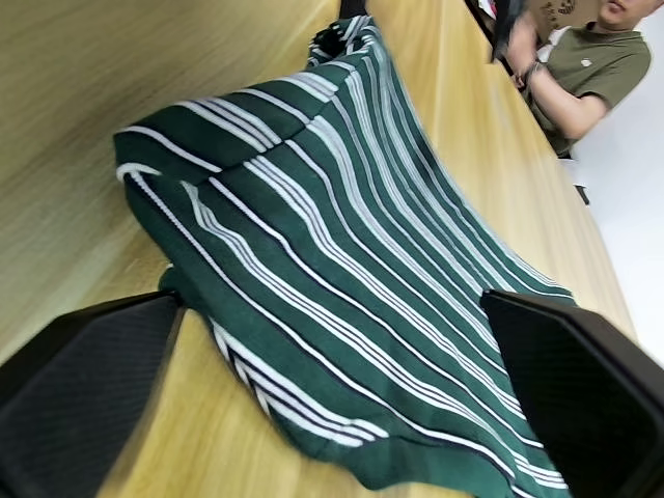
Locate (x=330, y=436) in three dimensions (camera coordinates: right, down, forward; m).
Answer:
(-0.001, 0.066, 0.124)

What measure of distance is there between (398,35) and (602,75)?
3.129ft

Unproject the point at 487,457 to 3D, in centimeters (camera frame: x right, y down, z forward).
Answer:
(8.5, 10.4, 17.3)

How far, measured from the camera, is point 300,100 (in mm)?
164

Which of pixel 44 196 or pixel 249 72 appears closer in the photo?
pixel 44 196

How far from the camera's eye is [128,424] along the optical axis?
2.68 inches

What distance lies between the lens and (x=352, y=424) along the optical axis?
0.131 metres

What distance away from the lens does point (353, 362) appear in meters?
0.141

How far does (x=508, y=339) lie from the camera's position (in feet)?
0.265

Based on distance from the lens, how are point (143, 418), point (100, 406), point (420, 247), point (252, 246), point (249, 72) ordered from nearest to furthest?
1. point (100, 406)
2. point (143, 418)
3. point (252, 246)
4. point (249, 72)
5. point (420, 247)

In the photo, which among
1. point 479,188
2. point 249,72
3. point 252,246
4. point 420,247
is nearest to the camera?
point 252,246

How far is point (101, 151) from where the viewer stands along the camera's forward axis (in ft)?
0.352

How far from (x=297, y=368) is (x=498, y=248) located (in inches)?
9.93

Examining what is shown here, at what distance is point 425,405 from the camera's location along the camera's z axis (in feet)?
0.527

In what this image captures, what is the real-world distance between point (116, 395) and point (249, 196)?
0.283 ft

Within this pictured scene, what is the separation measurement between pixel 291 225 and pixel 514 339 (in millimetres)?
95

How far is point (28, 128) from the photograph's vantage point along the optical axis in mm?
96

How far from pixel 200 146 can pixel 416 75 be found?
29.6 centimetres

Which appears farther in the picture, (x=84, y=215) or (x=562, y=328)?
(x=84, y=215)

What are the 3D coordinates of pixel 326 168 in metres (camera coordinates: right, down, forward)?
(-0.004, -0.052, 0.166)

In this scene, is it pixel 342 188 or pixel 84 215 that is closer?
pixel 84 215

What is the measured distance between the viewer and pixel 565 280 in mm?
446
